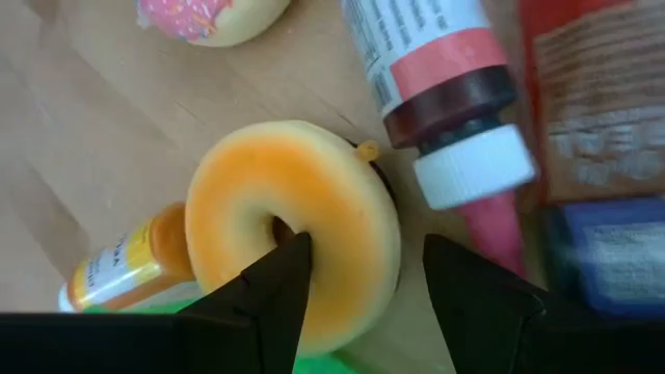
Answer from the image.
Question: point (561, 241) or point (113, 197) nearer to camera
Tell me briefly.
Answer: Point (561, 241).

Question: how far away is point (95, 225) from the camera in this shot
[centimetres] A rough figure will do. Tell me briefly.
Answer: Estimated at 20 centimeters.

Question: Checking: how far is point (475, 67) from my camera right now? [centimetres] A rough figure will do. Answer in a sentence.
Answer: It's about 8 centimeters away.

